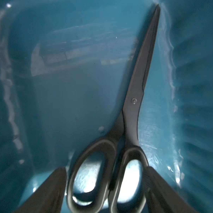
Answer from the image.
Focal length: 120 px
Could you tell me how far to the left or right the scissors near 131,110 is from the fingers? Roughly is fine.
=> 2 centimeters right to line up with the scissors near 131,110.
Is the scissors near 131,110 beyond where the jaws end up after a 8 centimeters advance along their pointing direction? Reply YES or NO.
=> NO
